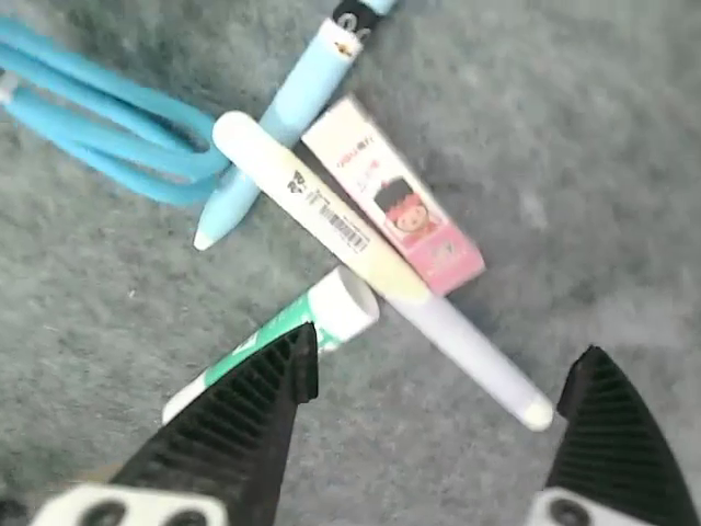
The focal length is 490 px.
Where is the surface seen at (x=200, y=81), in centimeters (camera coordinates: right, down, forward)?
(-4.3, -4.8, 13.2)

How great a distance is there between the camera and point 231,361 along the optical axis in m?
0.163

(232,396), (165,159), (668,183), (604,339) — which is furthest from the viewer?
(604,339)

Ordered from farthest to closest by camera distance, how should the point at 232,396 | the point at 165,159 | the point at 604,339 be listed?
1. the point at 604,339
2. the point at 165,159
3. the point at 232,396

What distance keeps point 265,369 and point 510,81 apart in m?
0.097

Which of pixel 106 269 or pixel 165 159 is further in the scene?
pixel 106 269

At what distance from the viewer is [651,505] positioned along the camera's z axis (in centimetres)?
7.7

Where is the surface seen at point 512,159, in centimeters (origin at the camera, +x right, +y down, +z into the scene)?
(4.3, -2.9, 14.0)

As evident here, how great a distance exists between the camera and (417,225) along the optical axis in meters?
0.133

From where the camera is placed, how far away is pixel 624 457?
8.7 cm

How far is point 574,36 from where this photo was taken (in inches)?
4.99

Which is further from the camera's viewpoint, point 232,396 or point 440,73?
point 440,73

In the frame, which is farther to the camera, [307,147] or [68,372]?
[68,372]

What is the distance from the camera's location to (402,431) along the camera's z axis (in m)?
0.182

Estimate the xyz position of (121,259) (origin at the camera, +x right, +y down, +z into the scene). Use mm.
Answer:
(-75, -1, 155)

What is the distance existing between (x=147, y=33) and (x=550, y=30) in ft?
0.338

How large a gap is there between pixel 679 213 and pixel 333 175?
102 mm

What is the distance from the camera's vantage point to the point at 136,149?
0.118 meters

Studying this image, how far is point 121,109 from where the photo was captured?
123mm

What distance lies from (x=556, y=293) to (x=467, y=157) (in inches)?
2.11

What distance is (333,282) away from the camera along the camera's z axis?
14.2cm

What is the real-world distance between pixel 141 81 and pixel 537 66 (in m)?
0.105
